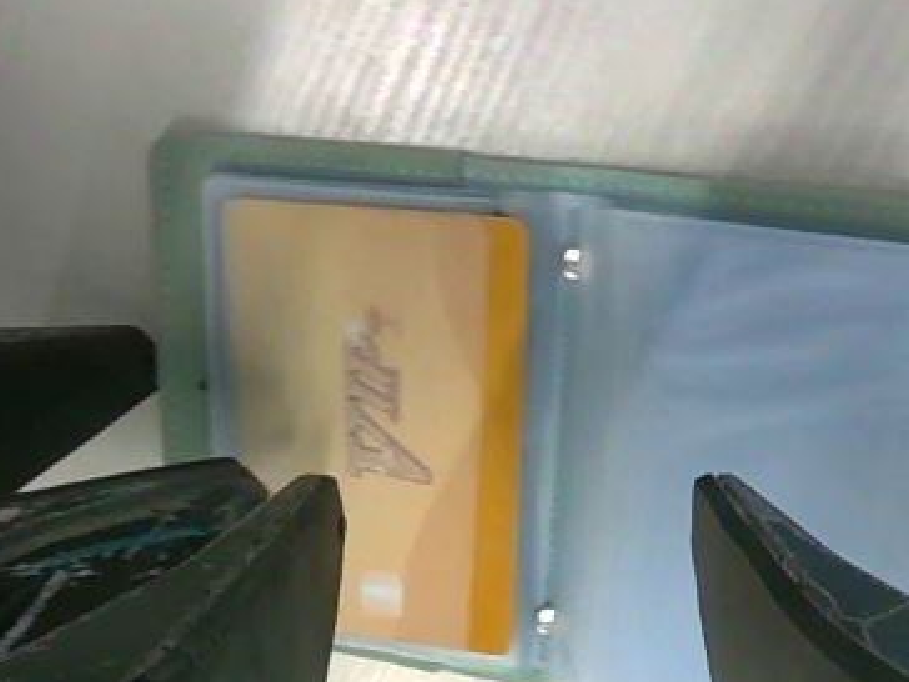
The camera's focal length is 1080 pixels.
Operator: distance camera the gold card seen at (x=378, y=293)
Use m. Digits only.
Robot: 0.198
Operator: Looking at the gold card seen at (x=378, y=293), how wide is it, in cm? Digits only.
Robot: 5.7
